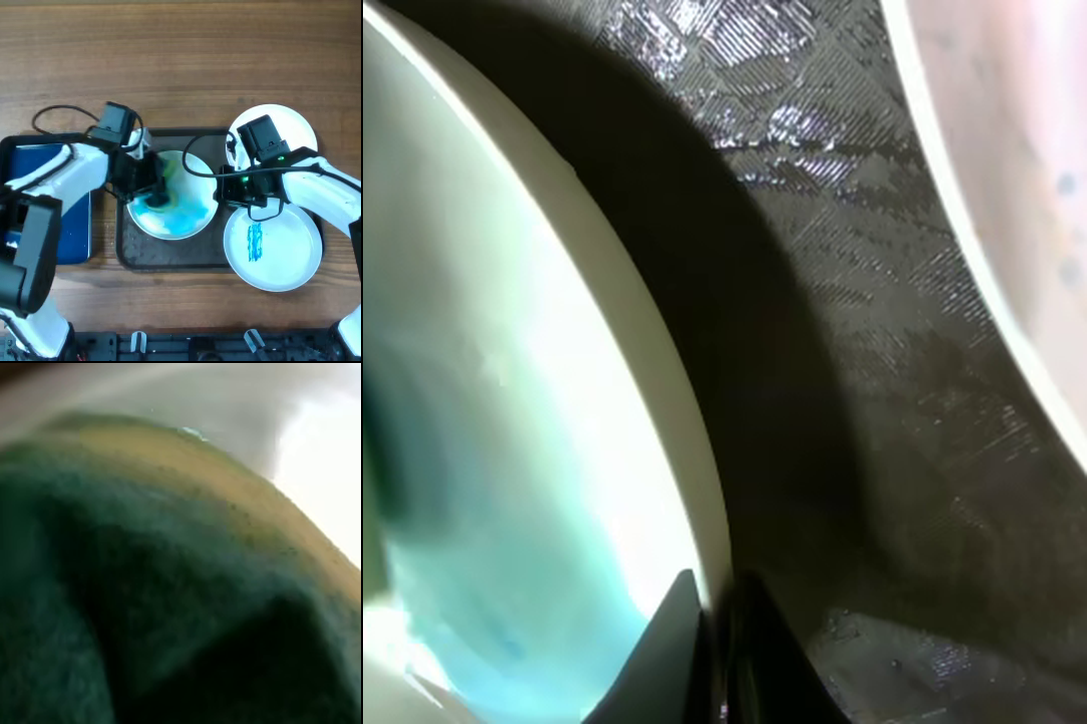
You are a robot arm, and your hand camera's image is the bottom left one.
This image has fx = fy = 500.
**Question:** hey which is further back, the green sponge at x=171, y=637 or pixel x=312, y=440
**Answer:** pixel x=312, y=440

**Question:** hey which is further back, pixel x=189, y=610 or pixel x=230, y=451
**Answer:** pixel x=230, y=451

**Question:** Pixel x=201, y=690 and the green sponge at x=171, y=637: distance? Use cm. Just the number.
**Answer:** 0.9

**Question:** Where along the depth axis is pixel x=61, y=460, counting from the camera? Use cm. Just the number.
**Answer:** 7.3

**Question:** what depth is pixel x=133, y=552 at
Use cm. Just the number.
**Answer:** 7.3

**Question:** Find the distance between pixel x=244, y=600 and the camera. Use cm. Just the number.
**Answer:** 7.8

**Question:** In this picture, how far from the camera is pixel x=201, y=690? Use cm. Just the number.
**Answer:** 7.5

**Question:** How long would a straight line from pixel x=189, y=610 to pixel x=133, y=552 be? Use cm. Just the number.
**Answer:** 1.2

